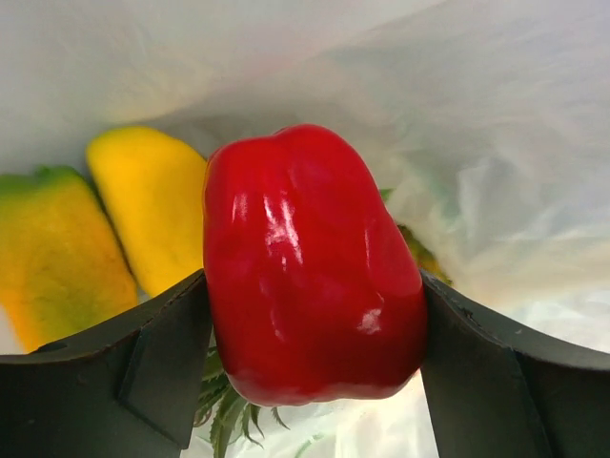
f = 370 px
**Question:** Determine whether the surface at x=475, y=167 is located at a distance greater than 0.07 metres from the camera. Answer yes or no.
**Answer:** yes

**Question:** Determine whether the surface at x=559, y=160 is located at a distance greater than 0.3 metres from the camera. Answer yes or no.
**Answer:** no

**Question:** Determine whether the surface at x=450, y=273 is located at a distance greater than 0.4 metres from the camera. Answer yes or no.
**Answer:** no

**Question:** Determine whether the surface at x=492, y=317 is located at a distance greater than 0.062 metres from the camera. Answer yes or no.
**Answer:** yes

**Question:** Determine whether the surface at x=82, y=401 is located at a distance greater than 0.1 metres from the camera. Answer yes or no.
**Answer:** no

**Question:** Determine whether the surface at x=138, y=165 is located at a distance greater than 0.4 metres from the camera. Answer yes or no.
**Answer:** no

